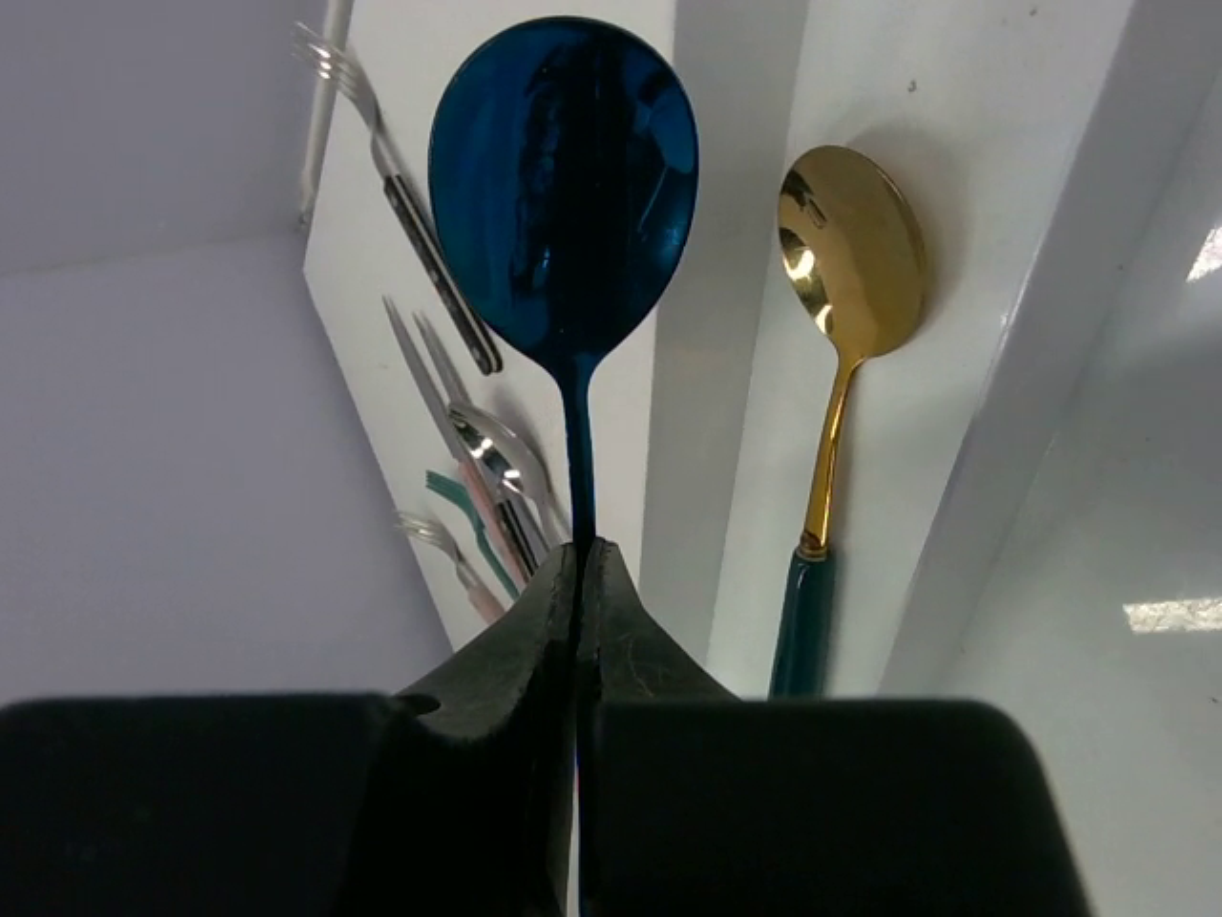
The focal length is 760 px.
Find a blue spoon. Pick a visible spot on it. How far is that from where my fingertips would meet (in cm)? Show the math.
Where the fingertips would meet: at (588, 561), depth ≈ 14.9 cm
Blue spoon: at (562, 151), depth ≈ 11.2 cm
Forward = object depth − fingertip depth = 11.2 − 14.9 = -3.7 cm
Right of the fingertips ≈ -0.3 cm
Down from the fingertips ≈ -6.6 cm
Total distance = √(forward² + right² + down²) = √((-3.7)² + (-0.3)² + (-6.6)²) = 7.6 cm
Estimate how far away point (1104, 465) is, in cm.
13.4
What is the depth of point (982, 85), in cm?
13.1
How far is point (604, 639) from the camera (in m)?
0.095
